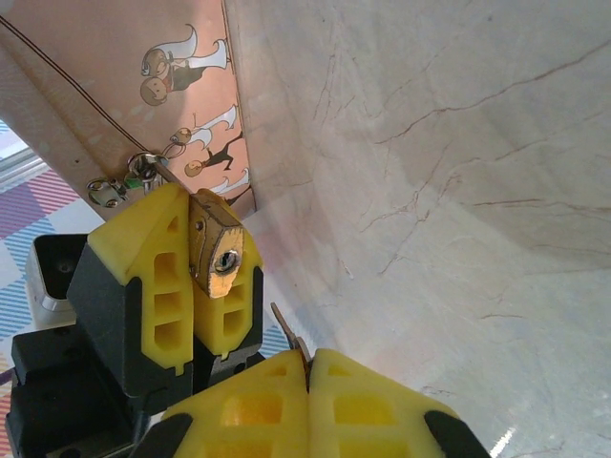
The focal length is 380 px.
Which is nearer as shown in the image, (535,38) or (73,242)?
(535,38)

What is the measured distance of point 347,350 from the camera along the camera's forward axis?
0.293 m

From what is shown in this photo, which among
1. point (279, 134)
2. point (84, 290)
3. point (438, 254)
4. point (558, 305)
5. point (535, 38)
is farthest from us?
point (279, 134)

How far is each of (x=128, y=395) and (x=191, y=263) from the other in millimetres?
47

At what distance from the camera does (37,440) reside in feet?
0.404

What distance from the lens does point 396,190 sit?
11.4 centimetres

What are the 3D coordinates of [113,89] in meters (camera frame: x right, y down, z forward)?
(-0.071, -0.053, 0.140)

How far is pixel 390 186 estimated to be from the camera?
4.53 inches

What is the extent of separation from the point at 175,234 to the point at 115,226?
0.075 feet

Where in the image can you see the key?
(287, 336)

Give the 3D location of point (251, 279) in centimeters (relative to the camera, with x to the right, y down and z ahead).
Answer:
(-2.1, 2.0, 15.7)

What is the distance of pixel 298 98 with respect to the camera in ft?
0.437

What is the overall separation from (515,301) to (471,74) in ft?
0.194

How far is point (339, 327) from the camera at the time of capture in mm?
276

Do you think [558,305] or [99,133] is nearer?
[558,305]

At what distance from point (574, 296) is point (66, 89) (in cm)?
16.3

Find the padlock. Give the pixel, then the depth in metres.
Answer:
(218, 250), 0.125 metres

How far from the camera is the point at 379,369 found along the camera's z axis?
248mm

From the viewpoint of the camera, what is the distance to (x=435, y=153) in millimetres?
90
